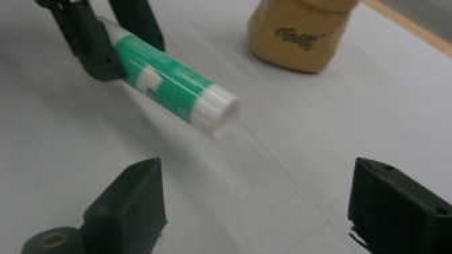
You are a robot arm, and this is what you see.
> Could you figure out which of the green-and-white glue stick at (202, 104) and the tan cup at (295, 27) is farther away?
Probably the tan cup.
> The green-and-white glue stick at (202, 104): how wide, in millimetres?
Looks like 24 millimetres.
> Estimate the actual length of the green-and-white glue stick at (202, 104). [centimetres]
around 6.9 centimetres
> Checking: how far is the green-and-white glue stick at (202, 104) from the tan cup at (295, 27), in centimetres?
Estimated: 13.7 centimetres.
